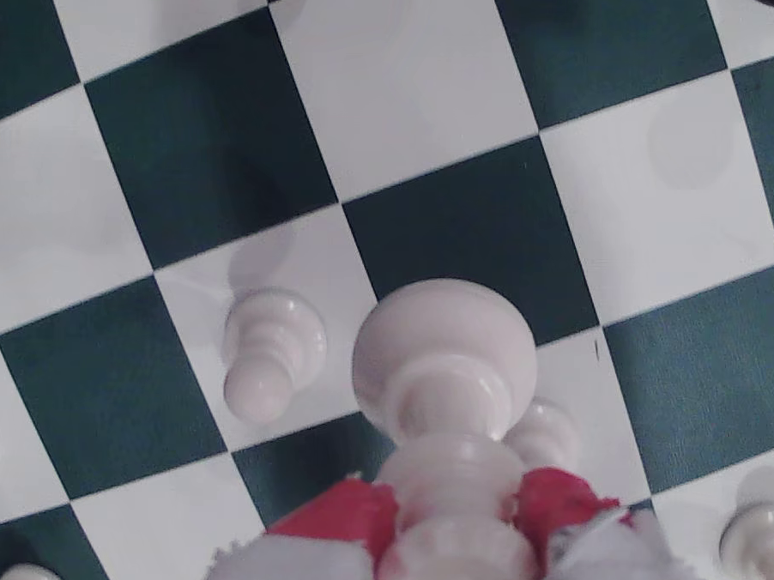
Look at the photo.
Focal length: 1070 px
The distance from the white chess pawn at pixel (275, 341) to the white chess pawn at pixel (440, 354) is 6 cm.
